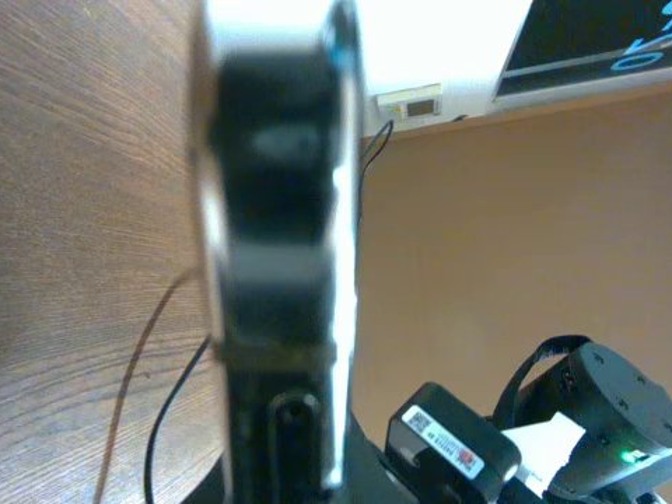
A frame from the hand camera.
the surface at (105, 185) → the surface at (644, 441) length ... 32 cm
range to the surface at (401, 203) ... 104 cm
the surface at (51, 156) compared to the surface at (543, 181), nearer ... The surface at (51, 156)
